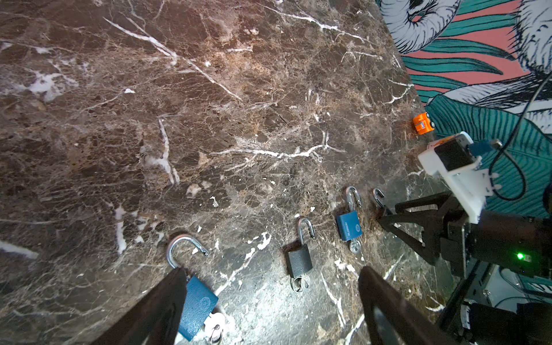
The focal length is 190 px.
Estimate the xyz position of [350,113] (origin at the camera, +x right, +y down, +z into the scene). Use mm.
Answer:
(155, -96, 373)

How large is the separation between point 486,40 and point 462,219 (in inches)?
19.63

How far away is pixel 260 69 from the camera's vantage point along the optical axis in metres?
0.301

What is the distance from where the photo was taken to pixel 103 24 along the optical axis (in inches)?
8.49

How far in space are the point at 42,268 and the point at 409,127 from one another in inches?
24.29

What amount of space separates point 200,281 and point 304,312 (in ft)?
0.442

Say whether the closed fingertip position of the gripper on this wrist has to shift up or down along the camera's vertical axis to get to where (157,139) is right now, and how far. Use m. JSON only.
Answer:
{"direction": "up", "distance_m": 0.079}

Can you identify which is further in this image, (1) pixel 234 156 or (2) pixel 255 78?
(2) pixel 255 78

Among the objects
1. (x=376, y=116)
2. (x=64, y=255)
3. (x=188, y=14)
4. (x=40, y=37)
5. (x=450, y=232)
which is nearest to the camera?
(x=64, y=255)

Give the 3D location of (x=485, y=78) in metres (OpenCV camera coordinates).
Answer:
(0.529, -0.203, 0.475)

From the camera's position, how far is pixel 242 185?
0.241 m

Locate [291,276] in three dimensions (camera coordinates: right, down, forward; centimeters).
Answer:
(2.6, 12.3, 23.2)

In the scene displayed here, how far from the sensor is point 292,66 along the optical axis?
333mm

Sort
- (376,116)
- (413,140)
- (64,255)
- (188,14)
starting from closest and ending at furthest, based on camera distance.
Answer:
1. (64,255)
2. (188,14)
3. (376,116)
4. (413,140)

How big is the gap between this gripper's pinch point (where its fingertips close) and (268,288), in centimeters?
15.3

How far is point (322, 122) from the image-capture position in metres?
0.332

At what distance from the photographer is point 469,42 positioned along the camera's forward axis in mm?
481

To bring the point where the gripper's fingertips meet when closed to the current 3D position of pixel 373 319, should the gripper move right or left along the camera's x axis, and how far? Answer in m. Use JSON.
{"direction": "right", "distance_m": 0.045}

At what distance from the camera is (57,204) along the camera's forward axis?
16.4 cm

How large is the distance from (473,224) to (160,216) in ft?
1.164

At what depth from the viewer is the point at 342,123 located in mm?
355

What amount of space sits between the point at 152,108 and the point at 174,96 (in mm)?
30

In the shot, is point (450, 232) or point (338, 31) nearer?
point (450, 232)

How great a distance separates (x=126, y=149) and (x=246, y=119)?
0.141 metres

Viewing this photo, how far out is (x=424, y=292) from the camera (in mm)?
339

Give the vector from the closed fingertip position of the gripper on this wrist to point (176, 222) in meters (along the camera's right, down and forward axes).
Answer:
(-0.096, 0.003, 0.106)

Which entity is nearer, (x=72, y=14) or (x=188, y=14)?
(x=72, y=14)
